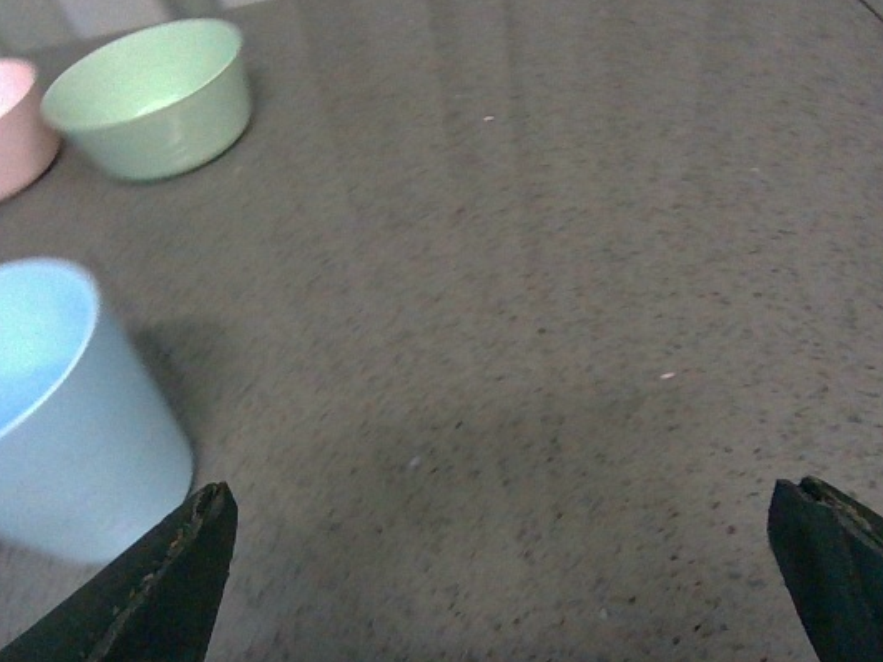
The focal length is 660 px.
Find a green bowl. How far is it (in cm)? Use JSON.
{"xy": [120, 88], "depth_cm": 41.7}
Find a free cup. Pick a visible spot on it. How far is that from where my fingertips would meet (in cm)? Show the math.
Where the fingertips would meet: at (482, 496), depth ≈ 10.0 cm
Free cup: at (39, 438), depth ≈ 16.8 cm
Forward = object depth − fingertip depth = 16.8 − 10.0 = 6.8 cm
Right of the fingertips ≈ -10.8 cm
Down from the fingertips ≈ 0.1 cm
Straight-line distance = √(forward² + right² + down²) = √(6.8² + (-10.8)² + 0.1²) = 12.8 cm
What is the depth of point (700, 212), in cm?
29.4
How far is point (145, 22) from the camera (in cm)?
57.8
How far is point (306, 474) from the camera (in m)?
0.238
